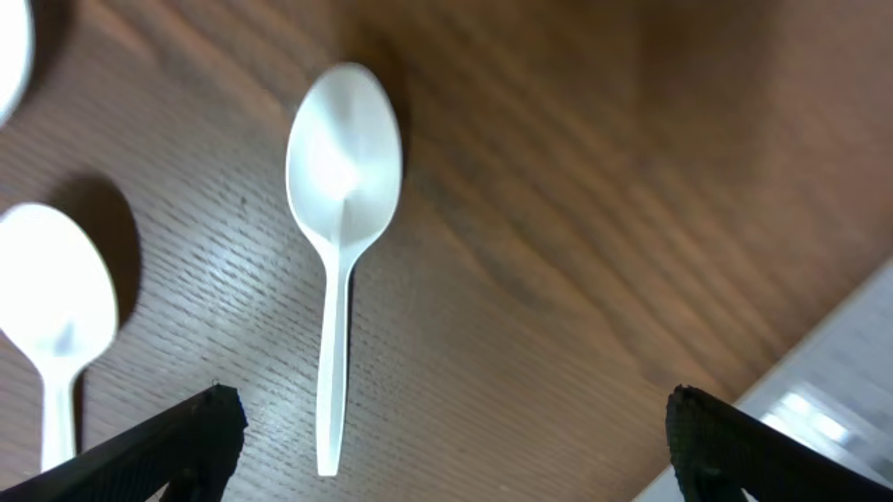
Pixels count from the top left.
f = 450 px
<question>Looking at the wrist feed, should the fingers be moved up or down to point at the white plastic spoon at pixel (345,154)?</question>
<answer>up</answer>
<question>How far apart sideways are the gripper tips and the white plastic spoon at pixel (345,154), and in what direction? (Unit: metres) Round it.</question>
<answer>left 0.03 metres</answer>
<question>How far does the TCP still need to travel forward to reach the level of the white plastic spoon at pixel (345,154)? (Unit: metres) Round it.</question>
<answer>about 0.08 metres</answer>
